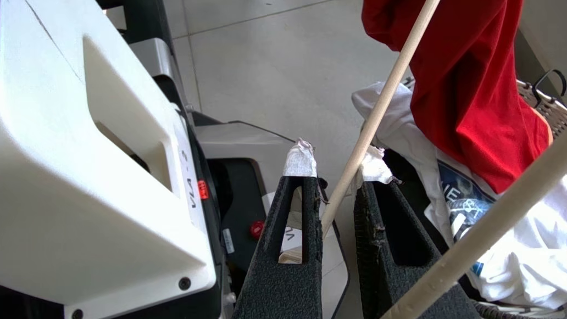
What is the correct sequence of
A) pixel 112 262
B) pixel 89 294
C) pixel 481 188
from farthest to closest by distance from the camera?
1. pixel 481 188
2. pixel 89 294
3. pixel 112 262

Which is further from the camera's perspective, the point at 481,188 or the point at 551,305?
the point at 481,188

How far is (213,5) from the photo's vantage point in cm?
115.3

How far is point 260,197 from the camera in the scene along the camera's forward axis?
24.52 inches

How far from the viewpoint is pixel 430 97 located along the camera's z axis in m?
0.444

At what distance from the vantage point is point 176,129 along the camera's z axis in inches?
14.25

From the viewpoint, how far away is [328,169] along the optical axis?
907 millimetres

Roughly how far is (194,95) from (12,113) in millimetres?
925

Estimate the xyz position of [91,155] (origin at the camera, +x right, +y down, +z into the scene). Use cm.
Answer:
(-9.9, -0.2, 19.1)

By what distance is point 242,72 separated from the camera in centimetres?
104.2

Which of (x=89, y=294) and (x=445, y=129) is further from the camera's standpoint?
(x=445, y=129)

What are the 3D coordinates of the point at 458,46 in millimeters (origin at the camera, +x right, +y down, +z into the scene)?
(187, -121, 374)

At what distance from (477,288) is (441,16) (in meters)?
0.335

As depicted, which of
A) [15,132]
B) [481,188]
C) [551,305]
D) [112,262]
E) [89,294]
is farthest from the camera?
[481,188]

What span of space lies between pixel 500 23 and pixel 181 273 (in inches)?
15.59

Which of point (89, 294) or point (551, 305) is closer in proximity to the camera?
point (89, 294)

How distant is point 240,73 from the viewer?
3.416ft

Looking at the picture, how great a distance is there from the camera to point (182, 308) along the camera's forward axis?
1.003 feet

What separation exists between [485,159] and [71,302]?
0.467 meters

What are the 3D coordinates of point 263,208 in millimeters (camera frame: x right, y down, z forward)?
(-34, 84, 616)

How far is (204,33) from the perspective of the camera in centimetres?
111.5

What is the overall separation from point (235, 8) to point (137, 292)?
3.331 ft

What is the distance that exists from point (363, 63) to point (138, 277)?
0.864m
